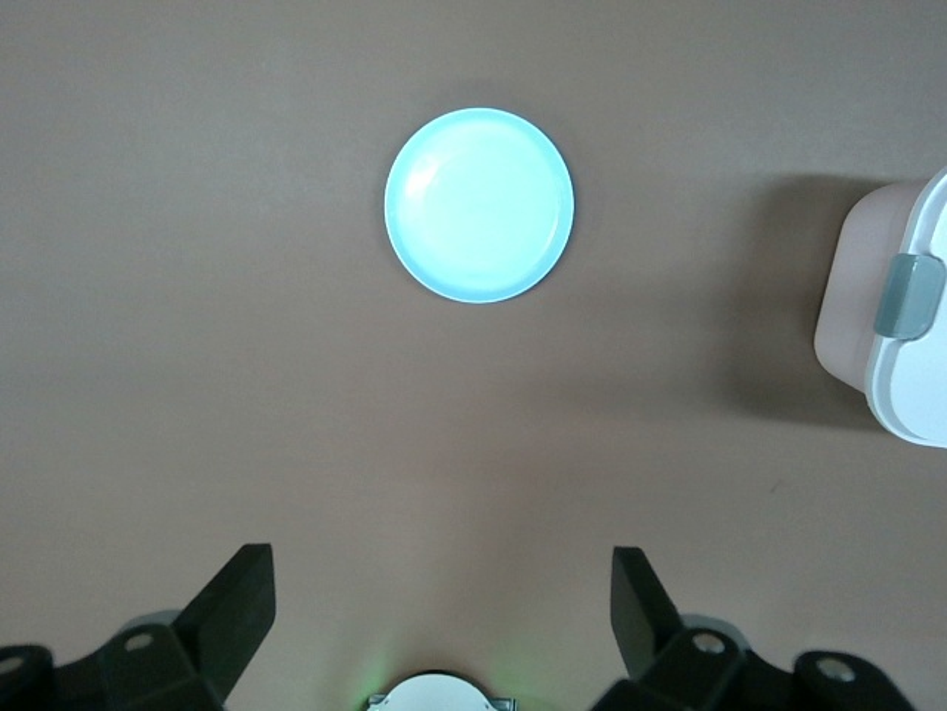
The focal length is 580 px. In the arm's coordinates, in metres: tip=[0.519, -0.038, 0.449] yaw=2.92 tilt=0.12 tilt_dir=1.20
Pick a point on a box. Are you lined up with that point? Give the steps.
Box: at (903, 319)
Where the gripper would land: (475, 332)
Offset right in the image: about 0.335 m
Offset up in the image: about 0.030 m
Image right, in the arm's axes = (cos(yaw), sin(yaw)) = (cos(2.92), sin(2.92)) = (-0.976, 0.220)
Image up, in the arm's axes = (-sin(yaw), cos(yaw)) = (-0.220, -0.976)
Move = offset right * image right + offset up * image up = 0.335 * (-0.976, 0.220) + 0.030 * (-0.220, -0.976) = (-0.334, 0.044) m
New position = tip + move = (0.519, -0.038) + (-0.334, 0.044) = (0.185, 0.006) m
Length of the move = sqrt((-0.334)^2 + 0.044^2) = 0.337 m
Lined up (within 0.02 m)? 0.337 >= 0.02, so no
